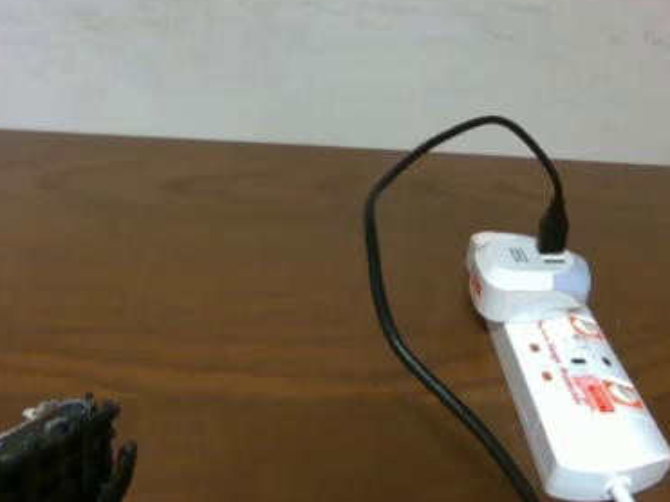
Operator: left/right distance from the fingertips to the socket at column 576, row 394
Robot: right: 9cm
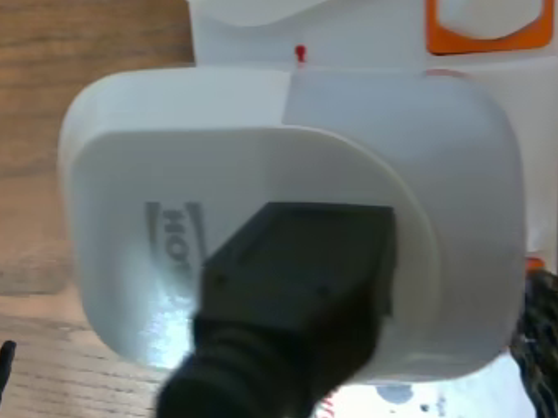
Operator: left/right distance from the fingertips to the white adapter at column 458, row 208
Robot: right: 3cm
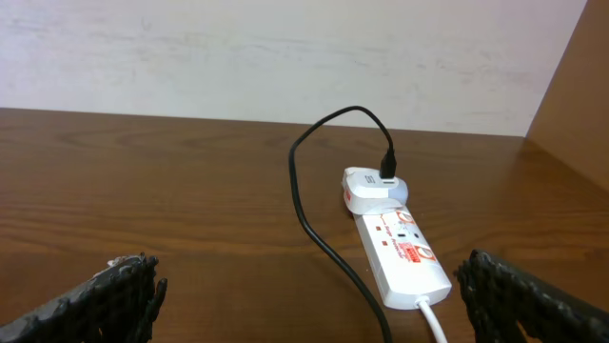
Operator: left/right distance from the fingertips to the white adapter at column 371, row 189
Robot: right: 8cm
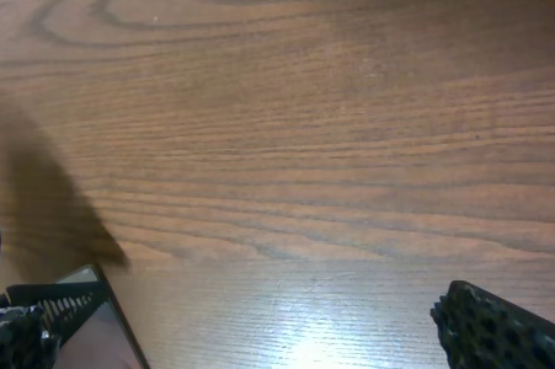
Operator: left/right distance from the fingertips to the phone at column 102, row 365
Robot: left: 12cm
